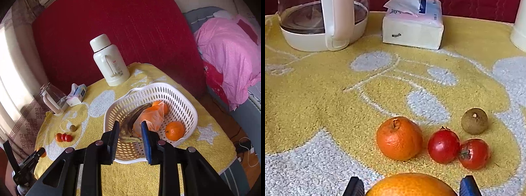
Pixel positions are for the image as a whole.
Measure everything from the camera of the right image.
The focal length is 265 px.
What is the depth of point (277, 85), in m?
0.29
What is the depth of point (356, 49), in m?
0.38
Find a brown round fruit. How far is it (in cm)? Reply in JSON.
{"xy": [474, 121], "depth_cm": 25.3}
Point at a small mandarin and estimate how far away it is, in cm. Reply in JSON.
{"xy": [399, 137], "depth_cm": 21.4}
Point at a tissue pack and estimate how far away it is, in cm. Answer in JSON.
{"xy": [412, 22], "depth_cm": 38.2}
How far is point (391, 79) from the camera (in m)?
0.31
